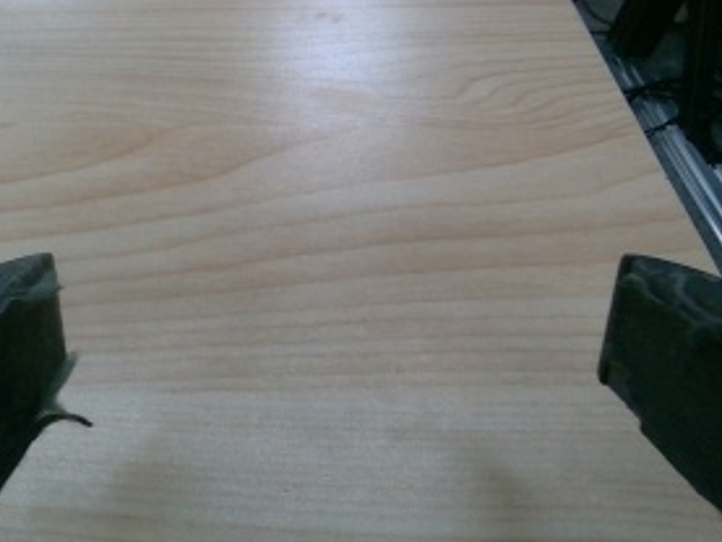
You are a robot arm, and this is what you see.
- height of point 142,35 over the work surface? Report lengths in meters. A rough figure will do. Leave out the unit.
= 0.00
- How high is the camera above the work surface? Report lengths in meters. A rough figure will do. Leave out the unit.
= 0.12
